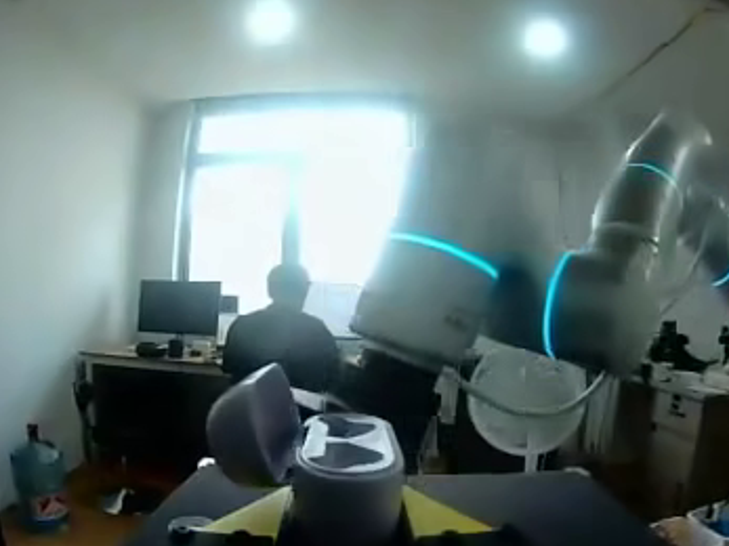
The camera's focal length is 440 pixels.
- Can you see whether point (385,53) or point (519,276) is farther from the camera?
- point (385,53)
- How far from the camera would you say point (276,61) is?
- 8.3 feet
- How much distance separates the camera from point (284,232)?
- 9.8 feet
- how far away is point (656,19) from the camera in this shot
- 5.2 feet
